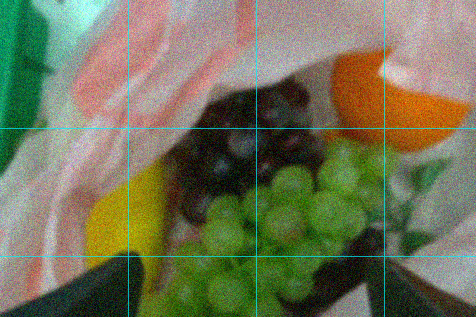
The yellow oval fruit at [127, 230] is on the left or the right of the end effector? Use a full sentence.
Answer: The yellow oval fruit at [127, 230] is positioned to the gripper's left.
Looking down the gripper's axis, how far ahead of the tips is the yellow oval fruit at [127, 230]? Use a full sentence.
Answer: Measured along the approach axis, the fingertips are short of the yellow oval fruit at [127, 230] by 5.1 centimeters.
